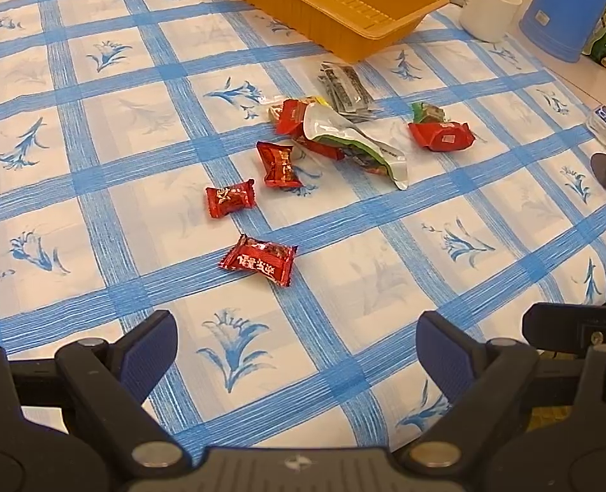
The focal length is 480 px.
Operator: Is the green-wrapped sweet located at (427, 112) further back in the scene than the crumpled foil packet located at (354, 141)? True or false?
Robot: true
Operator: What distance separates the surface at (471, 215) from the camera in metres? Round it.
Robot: 0.45 m
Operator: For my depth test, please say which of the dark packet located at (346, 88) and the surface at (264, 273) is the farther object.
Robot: the dark packet located at (346, 88)
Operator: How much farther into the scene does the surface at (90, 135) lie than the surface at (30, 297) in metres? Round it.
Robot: 0.09 m
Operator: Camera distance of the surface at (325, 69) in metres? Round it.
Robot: 0.50 m
